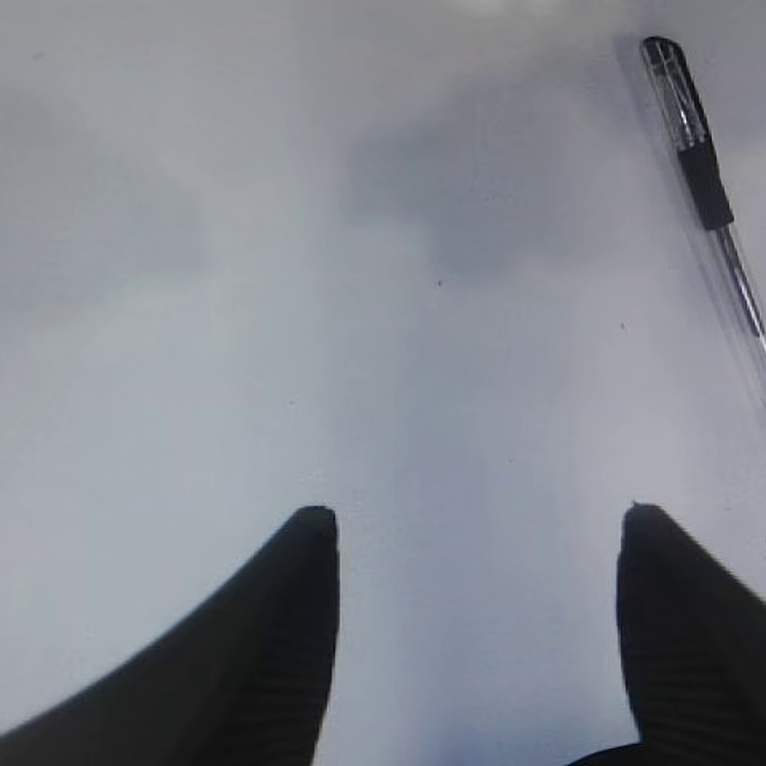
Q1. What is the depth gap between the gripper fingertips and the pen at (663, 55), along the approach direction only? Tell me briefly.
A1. 182 mm from the fingertips.

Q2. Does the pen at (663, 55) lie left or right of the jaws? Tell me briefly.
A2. The pen at (663, 55)? right.

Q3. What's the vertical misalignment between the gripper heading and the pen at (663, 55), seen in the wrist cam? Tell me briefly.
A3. Estimate: 72 mm up.

